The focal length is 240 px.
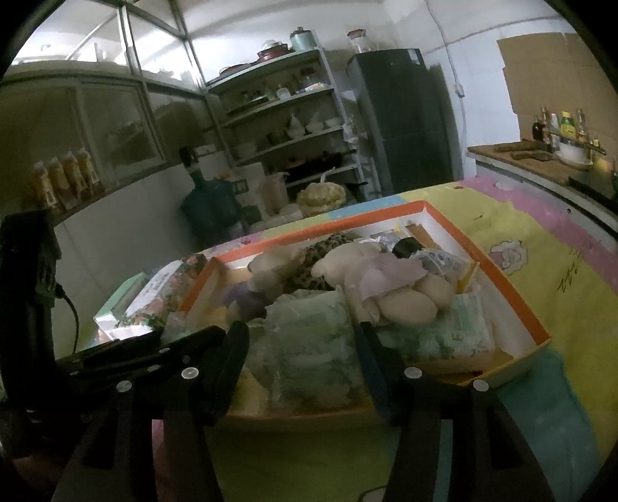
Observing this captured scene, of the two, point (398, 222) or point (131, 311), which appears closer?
point (131, 311)

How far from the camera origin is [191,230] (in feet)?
3.438

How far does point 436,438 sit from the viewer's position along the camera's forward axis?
4.4 cm

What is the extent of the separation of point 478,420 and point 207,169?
5.311ft

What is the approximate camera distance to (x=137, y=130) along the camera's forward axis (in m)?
0.838

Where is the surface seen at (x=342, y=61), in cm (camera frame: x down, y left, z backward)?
(-183.2, -35.0, -156.5)

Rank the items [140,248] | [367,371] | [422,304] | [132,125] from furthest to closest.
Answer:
[132,125]
[140,248]
[422,304]
[367,371]

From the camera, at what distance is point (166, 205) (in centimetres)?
88.8

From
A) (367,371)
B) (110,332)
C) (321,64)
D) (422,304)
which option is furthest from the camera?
(321,64)

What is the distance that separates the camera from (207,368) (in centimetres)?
7.6

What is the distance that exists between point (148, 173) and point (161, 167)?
14.5cm

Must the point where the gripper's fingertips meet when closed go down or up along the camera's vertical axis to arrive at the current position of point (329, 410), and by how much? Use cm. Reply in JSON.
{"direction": "down", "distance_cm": 4.1}

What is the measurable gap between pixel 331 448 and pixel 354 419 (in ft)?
0.097

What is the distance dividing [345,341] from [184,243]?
101.9cm

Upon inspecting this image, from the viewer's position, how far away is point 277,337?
13.5cm

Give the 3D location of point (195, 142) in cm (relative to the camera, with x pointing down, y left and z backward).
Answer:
(-89.2, 80.3, -145.7)

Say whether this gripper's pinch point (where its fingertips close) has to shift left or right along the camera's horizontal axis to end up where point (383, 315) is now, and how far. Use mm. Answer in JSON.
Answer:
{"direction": "right", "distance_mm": 43}

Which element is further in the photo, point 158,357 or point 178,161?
point 178,161

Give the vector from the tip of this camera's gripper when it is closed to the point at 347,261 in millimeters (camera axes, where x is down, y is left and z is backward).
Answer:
(-38, -31, -46)

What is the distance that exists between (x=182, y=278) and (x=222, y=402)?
222 millimetres

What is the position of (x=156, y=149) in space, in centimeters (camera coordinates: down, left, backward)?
(-61.8, 80.0, -99.8)

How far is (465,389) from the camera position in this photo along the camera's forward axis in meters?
0.063

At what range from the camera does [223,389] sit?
7.2 centimetres

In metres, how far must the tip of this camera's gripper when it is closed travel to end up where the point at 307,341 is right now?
0.008

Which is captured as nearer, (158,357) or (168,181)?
(158,357)

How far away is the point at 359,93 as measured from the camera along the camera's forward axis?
1.543m

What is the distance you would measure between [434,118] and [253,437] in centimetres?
211.1
